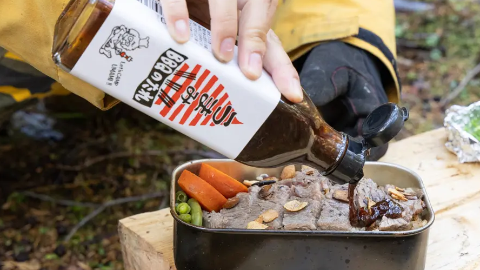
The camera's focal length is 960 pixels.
The scene depth at the carrot stick at pixel (200, 191) is six hundred fifty-one millimetres.
The distance from the camera to the glass sauce bottle at pixel (259, 98) comes out to five hundred seventy-three millimetres.
From the viewpoint of this photo, the aluminum mess tin at pixel (300, 244) is six hundred twelve millimetres away.
Checking the point at (345, 115) against the point at (151, 96), the farther from the camera turns out to be the point at (345, 115).
The distance from the camera to the black bottle cap at pixel (384, 124) comes out to six hundred six millimetres.
Relative to the camera, the point at (390, 264) sits at a depth of six hundred twenty-five millimetres.
